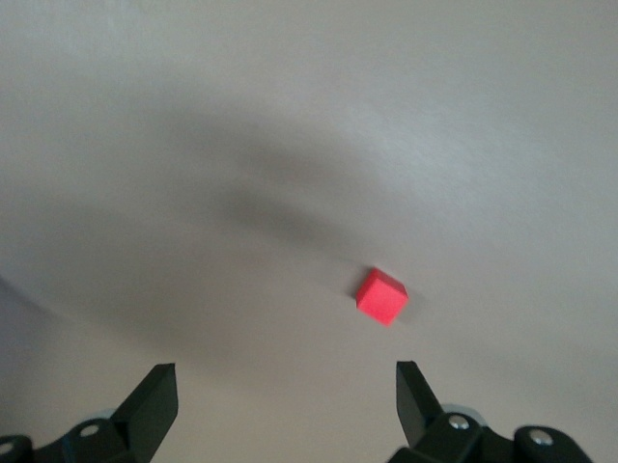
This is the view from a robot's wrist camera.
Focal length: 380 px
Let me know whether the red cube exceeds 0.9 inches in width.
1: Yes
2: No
1
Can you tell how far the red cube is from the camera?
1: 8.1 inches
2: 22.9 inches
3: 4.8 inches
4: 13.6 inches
4
